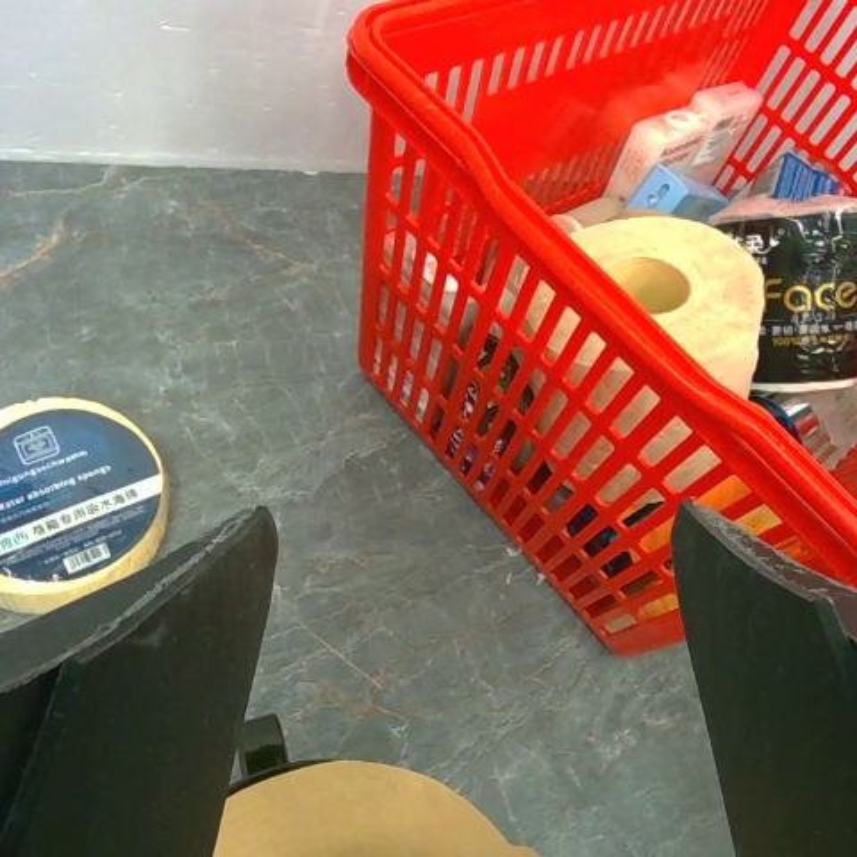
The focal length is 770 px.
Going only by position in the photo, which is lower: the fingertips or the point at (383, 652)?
the point at (383, 652)
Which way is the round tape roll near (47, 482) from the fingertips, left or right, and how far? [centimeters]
left 21.4 centimeters
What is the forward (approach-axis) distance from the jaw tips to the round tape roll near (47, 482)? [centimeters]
roughly 14.2 centimeters
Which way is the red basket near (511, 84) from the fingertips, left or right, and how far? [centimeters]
right 1.8 centimeters
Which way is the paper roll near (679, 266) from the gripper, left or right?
right
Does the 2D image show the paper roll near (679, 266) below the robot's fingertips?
no
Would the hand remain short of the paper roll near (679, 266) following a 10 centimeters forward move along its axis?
yes
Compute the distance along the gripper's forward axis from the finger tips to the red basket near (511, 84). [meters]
roughly 0.326 meters
